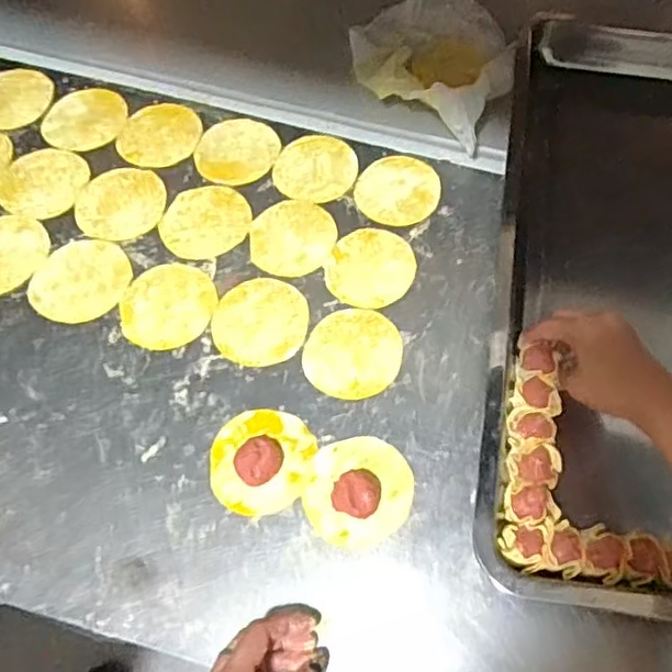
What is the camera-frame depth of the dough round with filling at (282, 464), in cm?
52.8
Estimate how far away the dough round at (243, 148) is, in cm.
69.1
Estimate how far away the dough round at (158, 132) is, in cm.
69.7
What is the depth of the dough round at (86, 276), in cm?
60.8
